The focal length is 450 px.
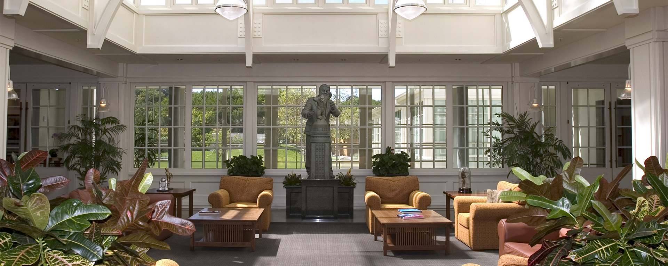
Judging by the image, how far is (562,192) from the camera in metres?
1.17

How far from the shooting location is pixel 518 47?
7402 millimetres

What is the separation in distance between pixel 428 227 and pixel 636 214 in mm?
4171

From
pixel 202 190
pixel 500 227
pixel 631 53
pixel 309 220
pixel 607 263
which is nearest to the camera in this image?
pixel 607 263

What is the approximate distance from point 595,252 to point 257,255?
4573 millimetres

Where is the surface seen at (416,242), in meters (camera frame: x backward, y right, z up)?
(-5.29, 0.98, -1.30)

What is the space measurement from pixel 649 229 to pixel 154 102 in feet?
30.6

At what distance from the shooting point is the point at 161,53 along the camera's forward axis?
309 inches

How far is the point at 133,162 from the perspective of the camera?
911 cm

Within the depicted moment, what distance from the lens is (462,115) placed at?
30.1 ft

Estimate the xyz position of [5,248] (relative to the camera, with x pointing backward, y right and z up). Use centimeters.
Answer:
(-94, -69, -24)

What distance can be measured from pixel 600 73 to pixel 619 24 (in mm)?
3443

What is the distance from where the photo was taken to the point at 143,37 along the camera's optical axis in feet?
25.9

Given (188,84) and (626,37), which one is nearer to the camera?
(626,37)

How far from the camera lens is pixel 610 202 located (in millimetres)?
1199

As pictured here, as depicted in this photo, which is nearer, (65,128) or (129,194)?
(129,194)

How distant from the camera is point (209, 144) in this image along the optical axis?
9.16 m

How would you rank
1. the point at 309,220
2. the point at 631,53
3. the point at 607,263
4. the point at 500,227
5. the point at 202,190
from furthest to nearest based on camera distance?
the point at 202,190 > the point at 309,220 > the point at 631,53 > the point at 500,227 > the point at 607,263

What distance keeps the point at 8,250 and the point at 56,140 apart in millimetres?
9539

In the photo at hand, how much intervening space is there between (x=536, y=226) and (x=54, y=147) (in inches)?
395

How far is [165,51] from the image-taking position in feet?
25.6

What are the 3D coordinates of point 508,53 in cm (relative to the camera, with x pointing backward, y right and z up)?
(-780, 304, 139)
